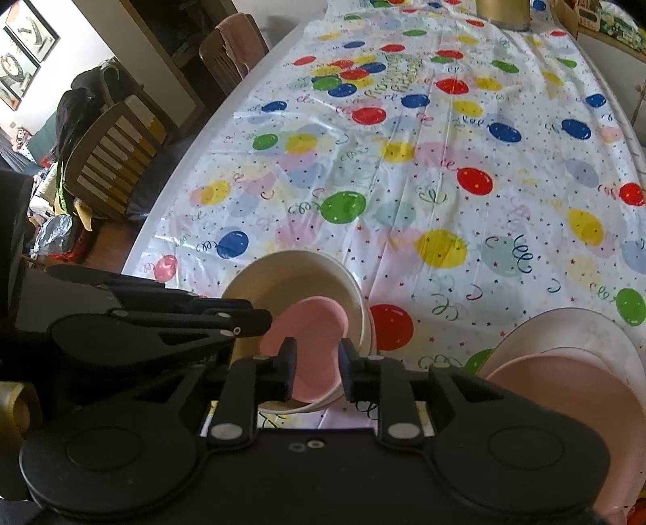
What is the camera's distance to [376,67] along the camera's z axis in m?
0.439

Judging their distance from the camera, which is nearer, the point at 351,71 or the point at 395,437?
the point at 395,437

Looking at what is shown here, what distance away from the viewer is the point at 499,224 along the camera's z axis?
0.267 m

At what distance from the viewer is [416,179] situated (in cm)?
31.6

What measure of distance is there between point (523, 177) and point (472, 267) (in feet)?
0.464

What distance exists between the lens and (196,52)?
2.522 meters

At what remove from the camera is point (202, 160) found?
46.6cm

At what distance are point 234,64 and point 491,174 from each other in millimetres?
1162

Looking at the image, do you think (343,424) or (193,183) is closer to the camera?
(343,424)

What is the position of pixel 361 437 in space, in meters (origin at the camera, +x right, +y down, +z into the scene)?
(0.009, 0.034, 0.056)

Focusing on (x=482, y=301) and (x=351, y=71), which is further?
(x=351, y=71)

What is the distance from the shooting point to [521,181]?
274 millimetres

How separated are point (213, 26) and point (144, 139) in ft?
7.042

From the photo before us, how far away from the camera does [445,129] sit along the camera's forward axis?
0.335 meters

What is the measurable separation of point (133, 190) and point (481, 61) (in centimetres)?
137.8

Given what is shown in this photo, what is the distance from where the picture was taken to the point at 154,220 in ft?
1.459

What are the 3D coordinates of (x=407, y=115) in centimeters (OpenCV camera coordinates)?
(12.6, -22.2, 36.4)
